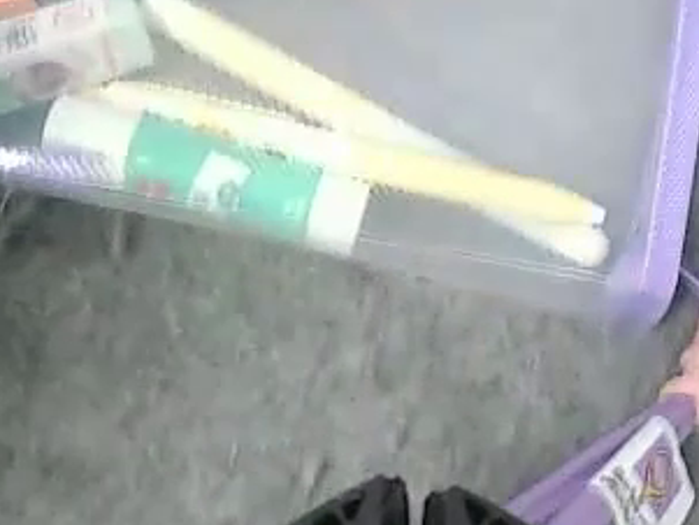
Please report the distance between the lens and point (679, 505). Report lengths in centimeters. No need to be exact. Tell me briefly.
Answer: Point (679, 505) sits 28 cm from the camera.
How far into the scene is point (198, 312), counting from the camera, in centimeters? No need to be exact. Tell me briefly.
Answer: Point (198, 312) is at a depth of 29 cm.
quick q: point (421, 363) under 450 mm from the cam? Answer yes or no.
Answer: Yes
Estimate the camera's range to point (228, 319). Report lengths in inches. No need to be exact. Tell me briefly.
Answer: The range from the camera to point (228, 319) is 11 in.
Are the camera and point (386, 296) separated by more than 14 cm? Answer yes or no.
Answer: Yes
